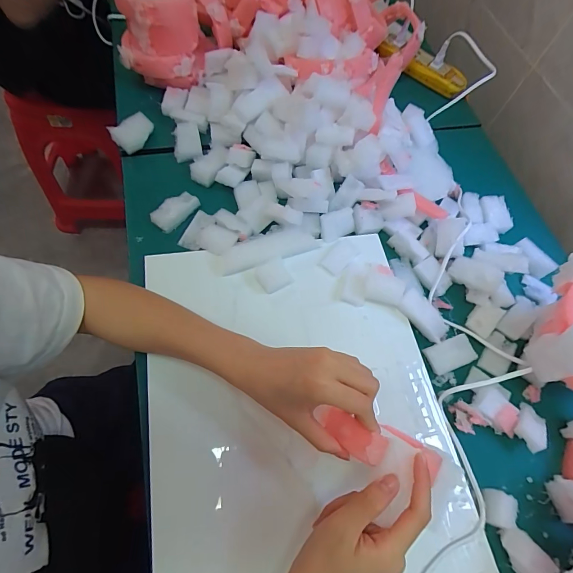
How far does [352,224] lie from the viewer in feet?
1.526

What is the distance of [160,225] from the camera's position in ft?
1.438

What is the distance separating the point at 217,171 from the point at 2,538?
16.16 inches

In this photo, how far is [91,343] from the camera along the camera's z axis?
1087 mm

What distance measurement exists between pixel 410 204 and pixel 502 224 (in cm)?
15.0

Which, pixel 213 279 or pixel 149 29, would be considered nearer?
pixel 213 279

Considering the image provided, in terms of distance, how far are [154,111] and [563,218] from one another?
2.364 ft

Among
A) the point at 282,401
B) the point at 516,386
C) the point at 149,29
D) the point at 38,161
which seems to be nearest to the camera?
the point at 282,401

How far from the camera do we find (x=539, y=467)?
37.2cm

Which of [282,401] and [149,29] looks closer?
[282,401]

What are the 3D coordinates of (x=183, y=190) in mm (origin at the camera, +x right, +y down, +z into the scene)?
(-136, -126, 462)

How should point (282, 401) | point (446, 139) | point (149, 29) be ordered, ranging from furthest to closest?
point (446, 139)
point (149, 29)
point (282, 401)

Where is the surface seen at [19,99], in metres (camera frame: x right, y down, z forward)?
(-0.647, -0.453, 0.850)

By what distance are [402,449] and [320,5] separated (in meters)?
0.613

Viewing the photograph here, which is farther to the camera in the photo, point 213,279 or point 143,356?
point 213,279

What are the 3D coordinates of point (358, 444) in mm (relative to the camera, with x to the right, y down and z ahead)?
(56, 123, 274)

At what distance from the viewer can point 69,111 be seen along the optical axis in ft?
2.823

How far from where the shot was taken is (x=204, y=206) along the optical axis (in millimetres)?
461

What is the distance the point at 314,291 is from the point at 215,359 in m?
0.162

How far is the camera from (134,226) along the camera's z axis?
44.0 cm

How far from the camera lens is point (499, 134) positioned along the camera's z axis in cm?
72.9

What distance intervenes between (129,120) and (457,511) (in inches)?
23.61

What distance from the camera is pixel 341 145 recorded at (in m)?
0.468
